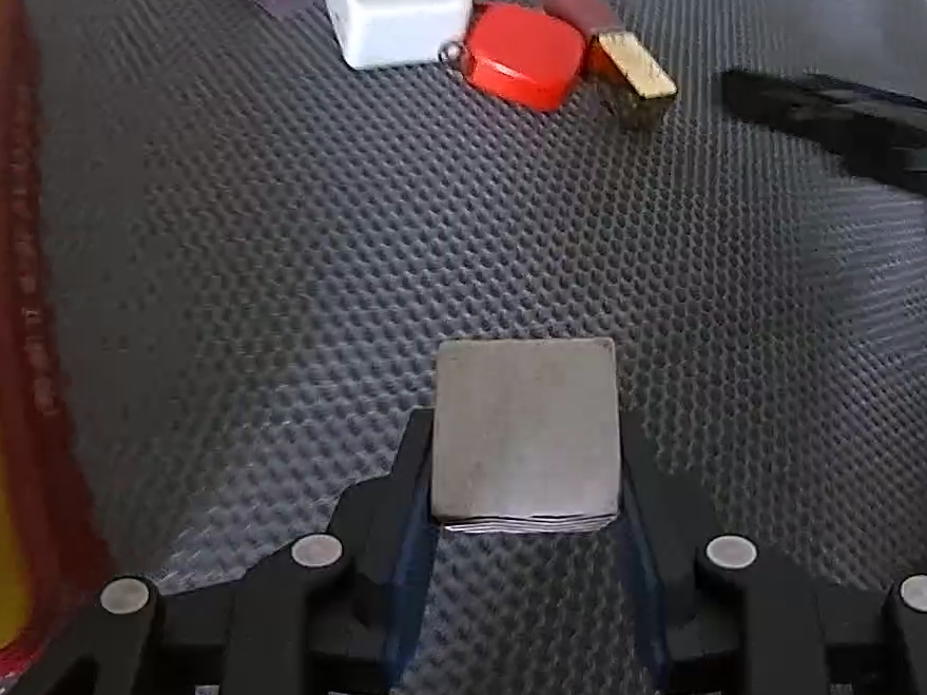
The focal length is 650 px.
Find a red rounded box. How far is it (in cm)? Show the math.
Pixel: (523, 55)
Edges: (465, 35), (580, 77)
Span in the image = sqrt((580 - 465)**2 + (77 - 35)**2) = 122 px
Real span ~ 4.8 cm
Distance from the camera = focal length * real span / span in the image = 650 * 4.8 / 122 = 25.6 cm
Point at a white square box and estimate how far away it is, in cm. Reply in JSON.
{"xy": [393, 18], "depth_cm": 22.6}
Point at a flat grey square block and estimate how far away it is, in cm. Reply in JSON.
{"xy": [525, 437], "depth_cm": 10.5}
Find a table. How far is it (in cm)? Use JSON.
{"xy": [281, 266], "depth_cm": 18.6}
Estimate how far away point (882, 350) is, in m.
0.239
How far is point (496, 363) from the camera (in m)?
0.112
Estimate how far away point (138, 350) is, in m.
0.159
